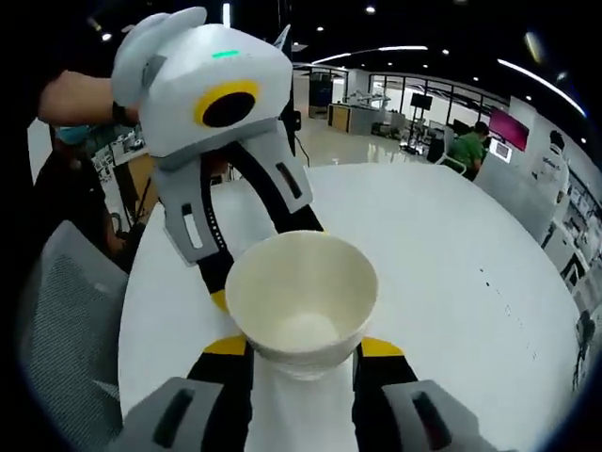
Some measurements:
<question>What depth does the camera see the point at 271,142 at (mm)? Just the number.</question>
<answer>113</answer>
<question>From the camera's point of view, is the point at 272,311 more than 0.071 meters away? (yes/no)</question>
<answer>Yes</answer>
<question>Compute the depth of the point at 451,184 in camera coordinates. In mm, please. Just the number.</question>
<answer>566</answer>
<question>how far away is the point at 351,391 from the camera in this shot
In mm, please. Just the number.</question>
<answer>154</answer>
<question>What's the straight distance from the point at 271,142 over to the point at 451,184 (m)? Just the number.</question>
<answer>0.750</answer>
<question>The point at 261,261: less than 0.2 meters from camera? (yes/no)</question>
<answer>Yes</answer>
